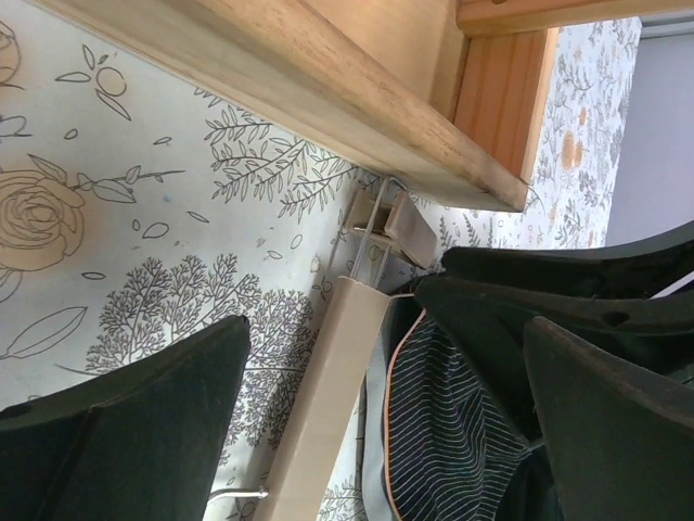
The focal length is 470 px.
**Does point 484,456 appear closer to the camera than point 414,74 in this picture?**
no

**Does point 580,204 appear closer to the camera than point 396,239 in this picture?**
no

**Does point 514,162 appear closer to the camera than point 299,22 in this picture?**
no

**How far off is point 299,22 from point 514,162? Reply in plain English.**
Straight line: 0.156 metres.

